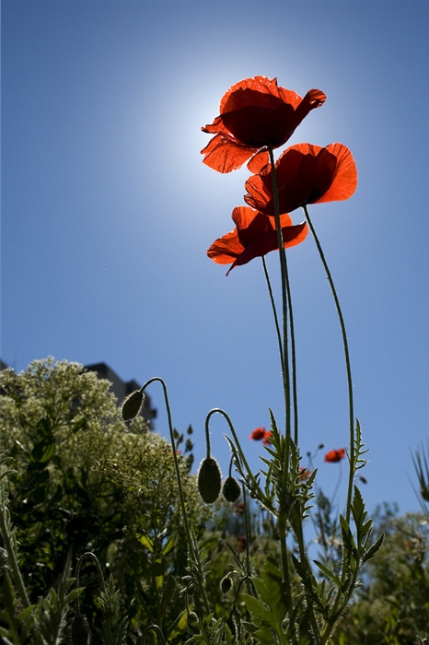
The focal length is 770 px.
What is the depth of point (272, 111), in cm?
39.1
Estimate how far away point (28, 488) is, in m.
0.54
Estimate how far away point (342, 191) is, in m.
0.43
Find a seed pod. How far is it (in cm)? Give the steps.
Position in the image: (209, 480)
Endpoints: (209, 457), (210, 503)
Span in the image = √((210 - 209)² + (503 - 457)²) = 46 px
Physical span ≈ 2.5 cm
Distance from the camera = focal length × physical span / span in the image = 770 × 2.5 / 46 = 41.8 cm
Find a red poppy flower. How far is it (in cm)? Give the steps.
Position in the image: (255, 121)
Endpoints: (202, 154), (318, 89)
Span in the image = √((318 - 202)² + (154 - 89)²) = 133 px
Physical span ≈ 6.9 cm
Distance from the camera = focal length × physical span / span in the image = 770 × 6.9 / 133 = 39.9 cm
